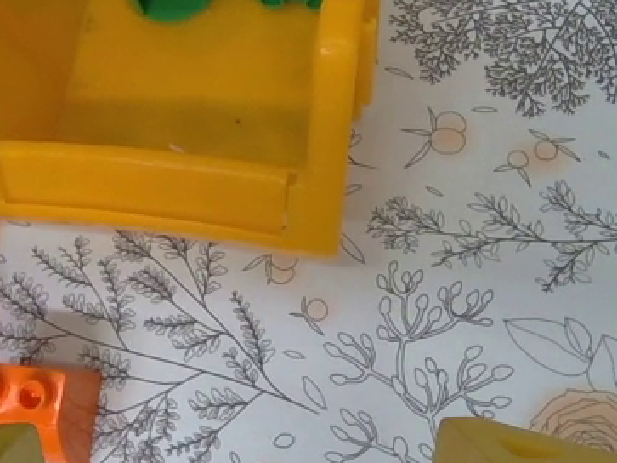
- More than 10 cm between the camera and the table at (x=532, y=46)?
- yes
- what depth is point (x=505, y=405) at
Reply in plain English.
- The range from the camera to point (x=505, y=405) is 21 cm.
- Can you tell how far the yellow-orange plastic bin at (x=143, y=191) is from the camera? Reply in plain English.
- From the lens, the yellow-orange plastic bin at (x=143, y=191) is about 19 cm away.
